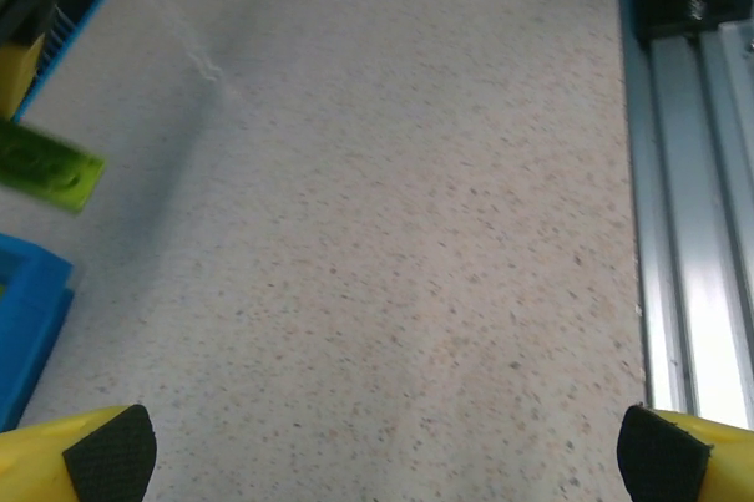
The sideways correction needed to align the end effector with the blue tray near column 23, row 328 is 26.7 cm left.
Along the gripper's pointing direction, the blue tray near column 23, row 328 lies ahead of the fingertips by 21.8 cm.
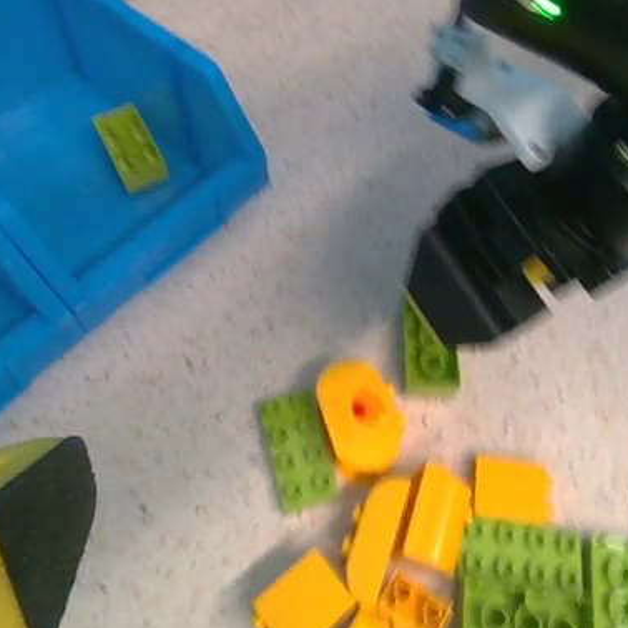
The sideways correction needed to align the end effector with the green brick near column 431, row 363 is 3.9 cm right.
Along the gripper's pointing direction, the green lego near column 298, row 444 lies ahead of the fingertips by 20.2 cm.
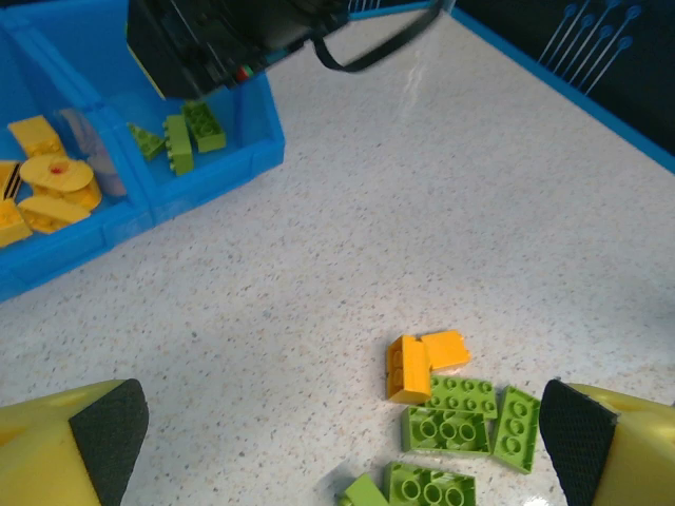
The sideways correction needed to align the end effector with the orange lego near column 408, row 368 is 5.2 cm right.
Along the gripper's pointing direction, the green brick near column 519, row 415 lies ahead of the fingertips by 17.9 cm.
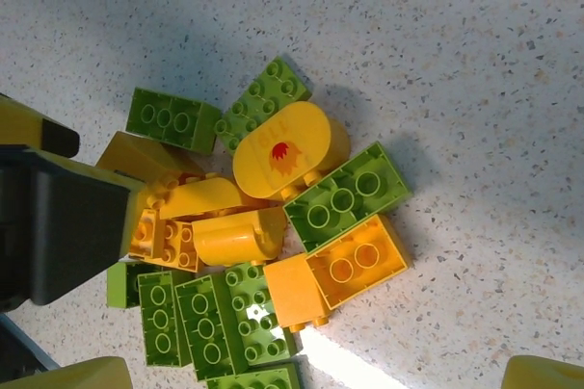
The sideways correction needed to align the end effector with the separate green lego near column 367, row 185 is 2.9 cm right.
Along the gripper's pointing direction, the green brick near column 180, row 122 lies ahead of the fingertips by 18.9 cm.
